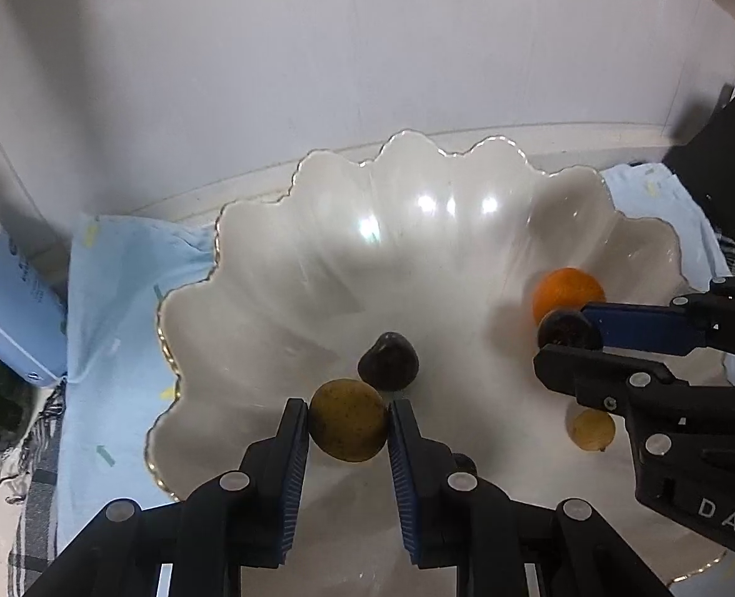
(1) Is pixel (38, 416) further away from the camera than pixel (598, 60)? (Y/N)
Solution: N
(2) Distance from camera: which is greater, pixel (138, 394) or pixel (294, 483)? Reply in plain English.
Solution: It's pixel (138, 394).
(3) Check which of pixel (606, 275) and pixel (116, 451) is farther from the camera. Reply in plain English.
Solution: The farther one is pixel (606, 275).
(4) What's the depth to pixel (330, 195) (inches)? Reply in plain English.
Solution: It's about 8.5 inches away.
